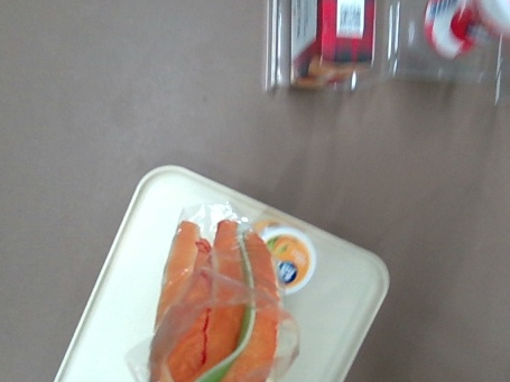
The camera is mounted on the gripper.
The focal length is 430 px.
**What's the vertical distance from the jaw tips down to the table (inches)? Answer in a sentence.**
The fingertips are 10.6 in off the table.

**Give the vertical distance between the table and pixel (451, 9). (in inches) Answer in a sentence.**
Measured up from the table, pixel (451, 9) is at 4.8 in.

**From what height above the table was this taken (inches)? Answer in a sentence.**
The camera is 16.3 in above the table.

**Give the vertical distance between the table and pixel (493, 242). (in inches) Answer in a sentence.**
Measured up from the table, pixel (493, 242) is at 0.0 in.

